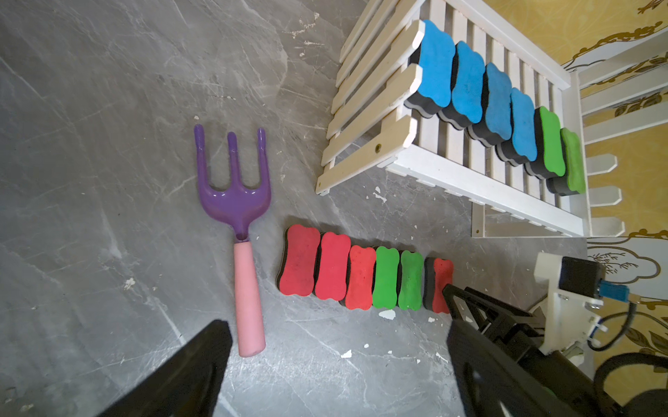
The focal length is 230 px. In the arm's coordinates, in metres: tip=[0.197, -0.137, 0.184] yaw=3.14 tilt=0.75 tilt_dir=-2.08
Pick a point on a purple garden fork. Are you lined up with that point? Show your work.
Purple garden fork: at (234, 202)
Where the gripper would land if lowered vertically: (268, 277)
Error right in the image ≈ -0.040 m
Error up in the image ≈ 0.077 m
Image right, in the arm's axes = (cos(yaw), sin(yaw)) = (cos(3.14), sin(3.14)) = (-1.000, 0.002)
Image up, in the arm's axes = (-sin(yaw), cos(yaw)) = (-0.002, -1.000)
Move = error right × image right + error up × image up = -0.040 × (-1.000, 0.002) + 0.077 × (-0.002, -1.000) = (0.040, -0.077) m
New position = tip + move = (0.197, -0.137) + (0.040, -0.077) = (0.237, -0.214) m
Length of the move = √(0.040² + (-0.077)²) = 0.087 m
Lined up (within 0.02 m)? 0.087 ≥ 0.02, so no
